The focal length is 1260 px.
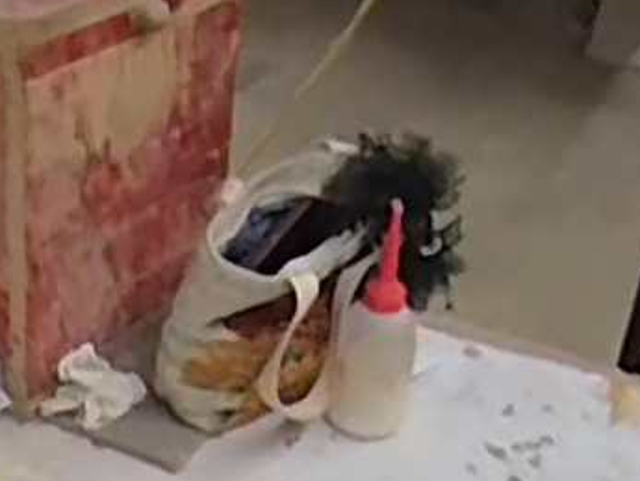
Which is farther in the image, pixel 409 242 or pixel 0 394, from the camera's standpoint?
pixel 409 242

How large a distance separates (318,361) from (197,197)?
6.96 inches

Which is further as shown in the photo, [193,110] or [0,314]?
[193,110]

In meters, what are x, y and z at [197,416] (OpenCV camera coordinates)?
(-0.088, 0.127, 0.908)

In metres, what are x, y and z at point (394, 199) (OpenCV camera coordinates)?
(0.051, -0.028, 0.879)

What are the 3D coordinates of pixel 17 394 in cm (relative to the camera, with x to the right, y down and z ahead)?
(-21.6, 11.1, 89.5)

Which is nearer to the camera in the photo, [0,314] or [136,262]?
[0,314]

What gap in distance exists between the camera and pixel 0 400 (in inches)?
33.17

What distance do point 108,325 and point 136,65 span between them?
8.07 inches

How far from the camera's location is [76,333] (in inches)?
36.38

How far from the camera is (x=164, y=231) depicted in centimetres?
99.2

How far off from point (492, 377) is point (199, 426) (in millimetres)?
251

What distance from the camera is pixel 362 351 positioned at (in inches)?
36.08

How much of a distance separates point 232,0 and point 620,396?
42.6 centimetres

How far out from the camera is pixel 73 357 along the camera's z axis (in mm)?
892

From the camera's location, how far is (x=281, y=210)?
947 mm

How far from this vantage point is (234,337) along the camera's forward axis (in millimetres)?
889

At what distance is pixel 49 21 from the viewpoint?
77.1 cm

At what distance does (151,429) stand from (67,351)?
0.280ft

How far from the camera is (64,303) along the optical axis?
2.965 feet

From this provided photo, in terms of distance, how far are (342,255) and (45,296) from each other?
21.2cm
